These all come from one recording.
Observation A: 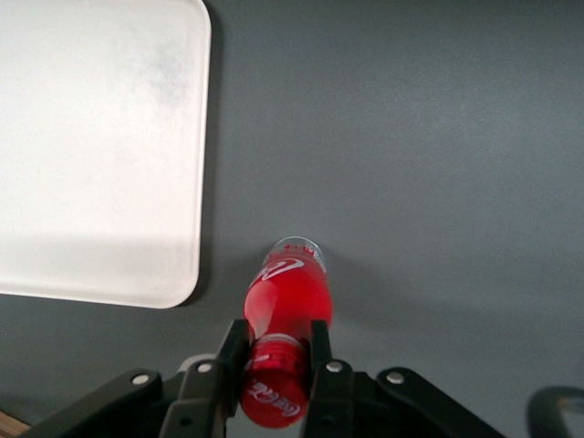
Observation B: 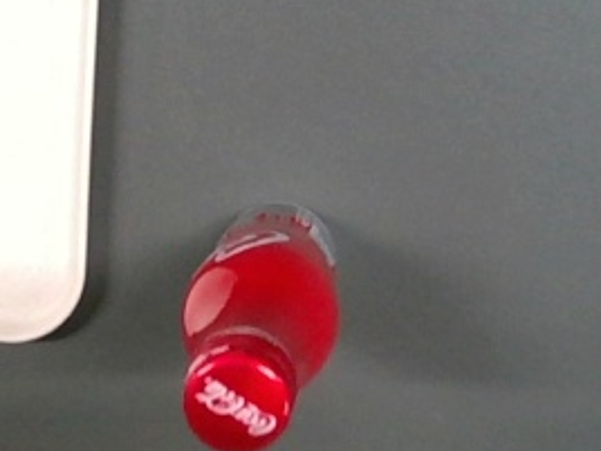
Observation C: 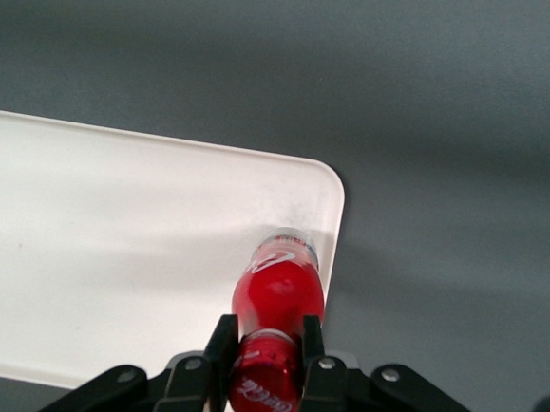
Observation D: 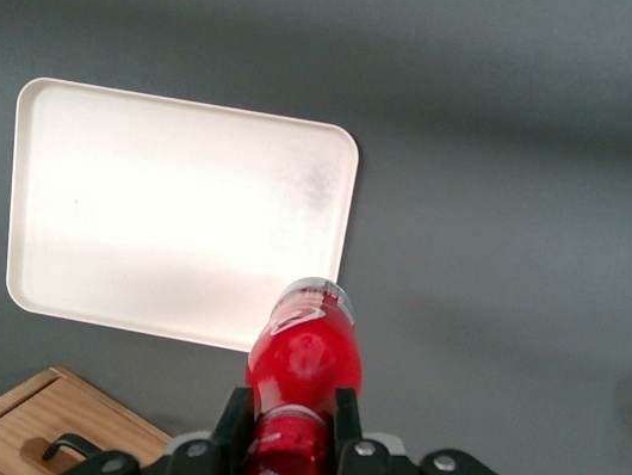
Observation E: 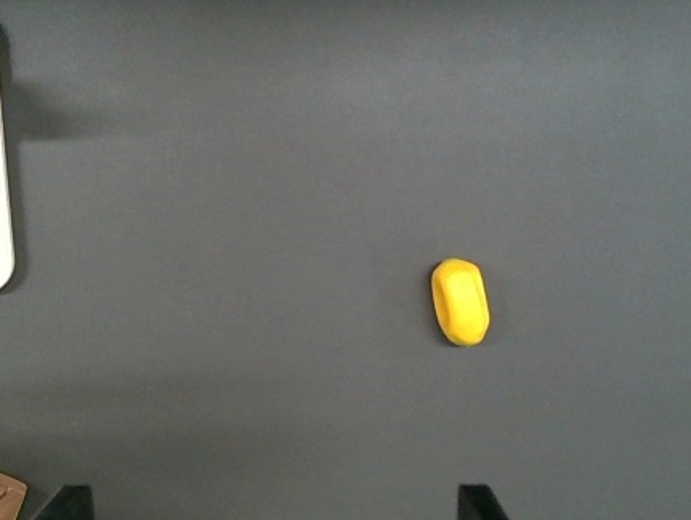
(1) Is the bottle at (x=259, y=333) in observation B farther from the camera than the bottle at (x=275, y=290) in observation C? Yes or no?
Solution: Yes
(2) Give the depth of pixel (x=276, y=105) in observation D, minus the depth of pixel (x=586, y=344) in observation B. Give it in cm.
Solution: 10.5
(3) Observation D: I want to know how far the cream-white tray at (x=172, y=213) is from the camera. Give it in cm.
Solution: 52.3
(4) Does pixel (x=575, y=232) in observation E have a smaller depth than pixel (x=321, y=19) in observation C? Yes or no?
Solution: No
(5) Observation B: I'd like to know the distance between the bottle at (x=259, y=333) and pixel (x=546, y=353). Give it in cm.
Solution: 21.4
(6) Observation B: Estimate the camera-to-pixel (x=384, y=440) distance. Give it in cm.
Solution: 40.6
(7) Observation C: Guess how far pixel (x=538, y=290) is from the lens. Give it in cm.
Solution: 33.8
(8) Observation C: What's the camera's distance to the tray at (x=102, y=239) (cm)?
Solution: 36.5
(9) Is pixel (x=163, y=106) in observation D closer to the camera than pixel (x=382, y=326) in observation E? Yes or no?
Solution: Yes
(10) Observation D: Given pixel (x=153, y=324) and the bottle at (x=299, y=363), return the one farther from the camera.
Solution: pixel (x=153, y=324)
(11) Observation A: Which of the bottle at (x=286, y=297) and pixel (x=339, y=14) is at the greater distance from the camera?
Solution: pixel (x=339, y=14)
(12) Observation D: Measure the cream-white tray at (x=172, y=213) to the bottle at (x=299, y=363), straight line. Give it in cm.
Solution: 38.9
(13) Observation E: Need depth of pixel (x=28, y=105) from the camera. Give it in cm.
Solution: 56.4
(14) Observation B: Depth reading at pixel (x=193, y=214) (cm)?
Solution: 39.0
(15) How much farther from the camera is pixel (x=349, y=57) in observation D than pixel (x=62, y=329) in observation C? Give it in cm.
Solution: 11.4
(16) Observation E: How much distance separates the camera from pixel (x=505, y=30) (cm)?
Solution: 57.6
